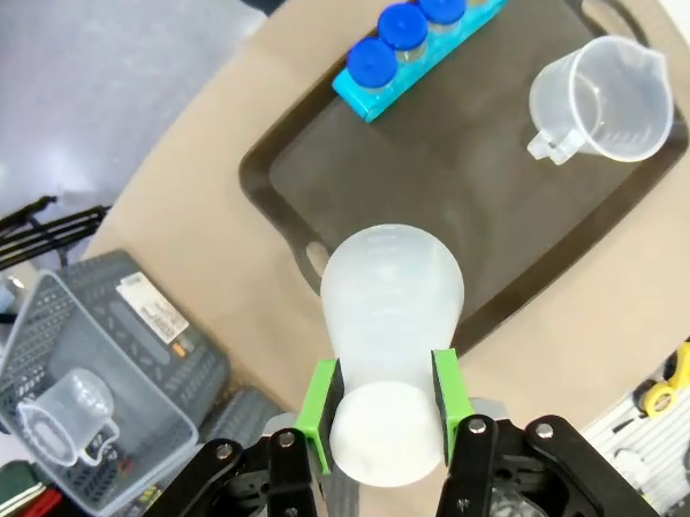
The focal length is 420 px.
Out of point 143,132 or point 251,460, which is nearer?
point 251,460

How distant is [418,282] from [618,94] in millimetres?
290

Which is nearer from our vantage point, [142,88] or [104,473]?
[104,473]

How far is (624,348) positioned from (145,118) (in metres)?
1.484

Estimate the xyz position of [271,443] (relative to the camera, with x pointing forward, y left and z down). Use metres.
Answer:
(0.105, 0.020, 0.050)

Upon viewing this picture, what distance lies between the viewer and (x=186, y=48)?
1.214m

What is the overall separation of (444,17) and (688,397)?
0.764 metres

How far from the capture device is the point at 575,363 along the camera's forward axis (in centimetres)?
42.2

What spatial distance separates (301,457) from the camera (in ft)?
0.320

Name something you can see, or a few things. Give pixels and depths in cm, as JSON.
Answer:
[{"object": "white conical flask", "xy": [391, 318], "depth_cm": 16.9}]

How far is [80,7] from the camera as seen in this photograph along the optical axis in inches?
47.37

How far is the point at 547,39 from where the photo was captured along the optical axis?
0.333 meters

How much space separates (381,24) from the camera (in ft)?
0.827

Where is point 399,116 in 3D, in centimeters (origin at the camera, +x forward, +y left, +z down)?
(37.3, -5.0, -13.2)

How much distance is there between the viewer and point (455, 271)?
22.6 cm

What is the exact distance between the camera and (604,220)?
1.167ft

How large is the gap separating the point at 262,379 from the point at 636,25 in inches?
21.86

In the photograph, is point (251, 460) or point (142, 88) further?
point (142, 88)
